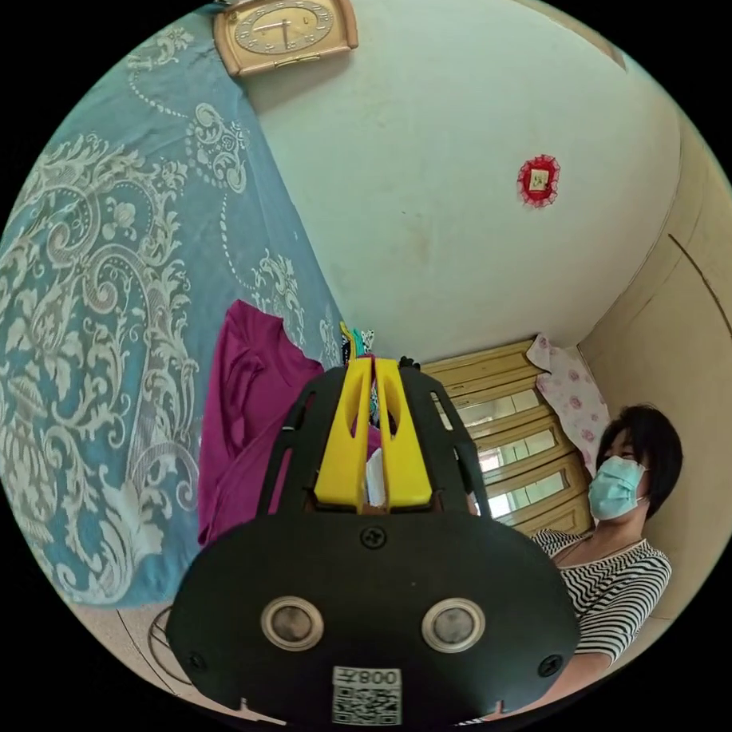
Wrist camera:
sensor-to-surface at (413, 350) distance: 174.1 cm.
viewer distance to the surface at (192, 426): 20.2 cm.
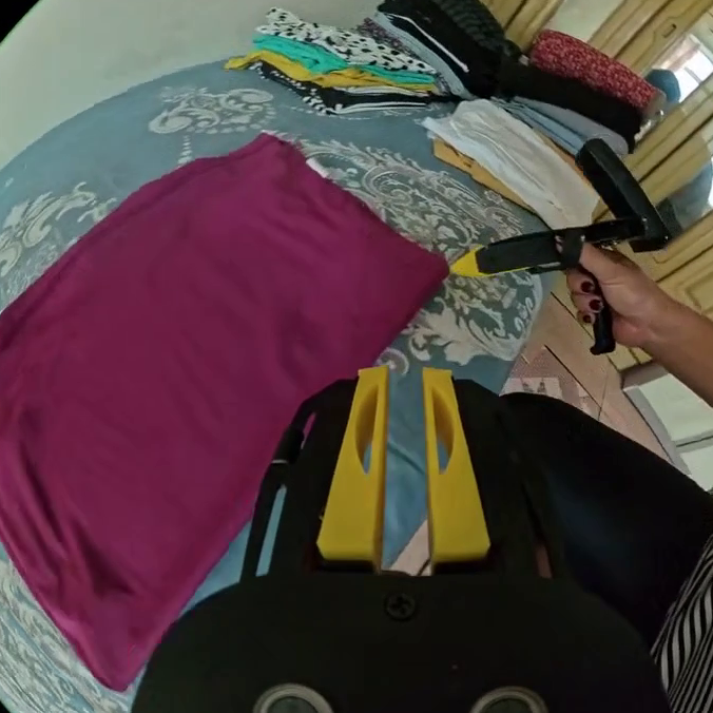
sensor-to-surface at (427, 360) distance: 27.4 cm.
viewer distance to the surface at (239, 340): 24.2 cm.
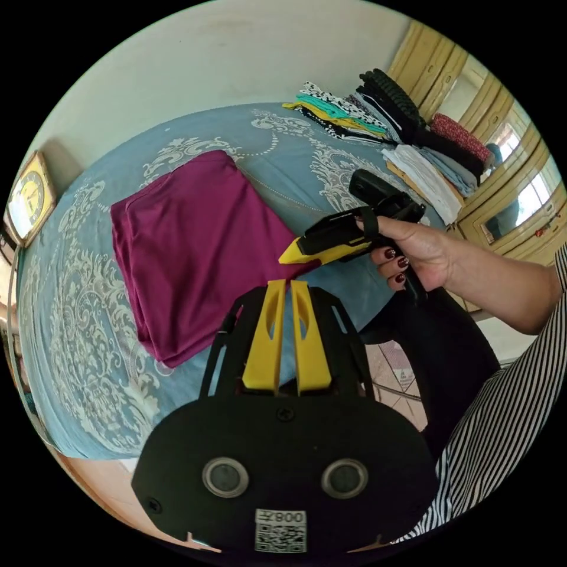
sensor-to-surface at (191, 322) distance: 18.8 cm.
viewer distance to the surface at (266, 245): 25.0 cm.
